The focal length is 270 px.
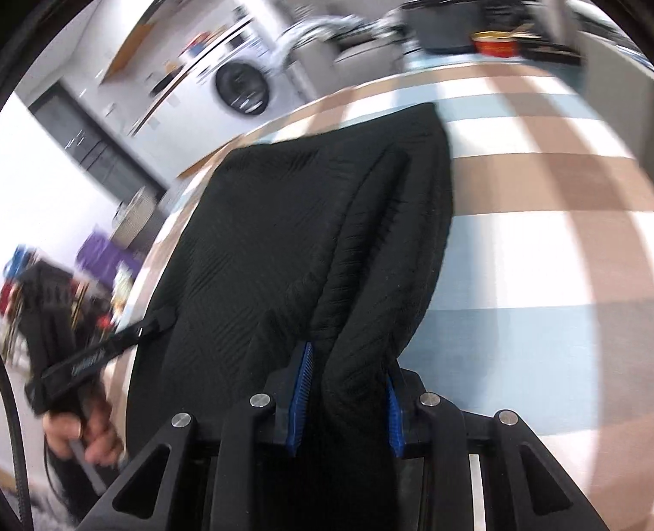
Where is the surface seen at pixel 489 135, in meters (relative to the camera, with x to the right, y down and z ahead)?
(0.152, -0.129, 0.195)

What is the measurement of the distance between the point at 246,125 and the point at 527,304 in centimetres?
257.4

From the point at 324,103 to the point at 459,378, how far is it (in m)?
0.468

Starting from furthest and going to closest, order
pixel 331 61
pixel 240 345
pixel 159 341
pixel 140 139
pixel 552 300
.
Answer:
pixel 140 139
pixel 331 61
pixel 159 341
pixel 240 345
pixel 552 300

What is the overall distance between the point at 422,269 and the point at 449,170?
0.322 ft

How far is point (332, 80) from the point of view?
145.6cm

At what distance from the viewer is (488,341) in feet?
0.377

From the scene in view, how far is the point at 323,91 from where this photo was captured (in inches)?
60.30

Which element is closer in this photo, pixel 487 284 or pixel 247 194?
pixel 487 284

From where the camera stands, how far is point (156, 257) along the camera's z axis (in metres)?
0.419

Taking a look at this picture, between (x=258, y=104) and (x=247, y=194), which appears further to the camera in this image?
(x=258, y=104)

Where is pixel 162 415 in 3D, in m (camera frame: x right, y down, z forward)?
(-0.159, 0.136, 0.183)

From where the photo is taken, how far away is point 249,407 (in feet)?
0.228

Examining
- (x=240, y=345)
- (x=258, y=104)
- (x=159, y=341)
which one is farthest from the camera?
(x=258, y=104)

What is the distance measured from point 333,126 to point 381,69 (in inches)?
55.49

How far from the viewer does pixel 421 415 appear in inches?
2.58

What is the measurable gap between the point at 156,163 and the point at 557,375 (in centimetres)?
366.5

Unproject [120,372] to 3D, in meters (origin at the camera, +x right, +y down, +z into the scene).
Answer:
(-0.305, 0.147, 0.273)

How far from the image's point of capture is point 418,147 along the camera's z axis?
19.3 centimetres

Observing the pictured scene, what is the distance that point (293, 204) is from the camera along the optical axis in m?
0.233

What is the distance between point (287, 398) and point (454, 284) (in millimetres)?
114

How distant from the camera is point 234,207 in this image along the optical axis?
0.282m

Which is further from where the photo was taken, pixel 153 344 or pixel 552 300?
pixel 153 344
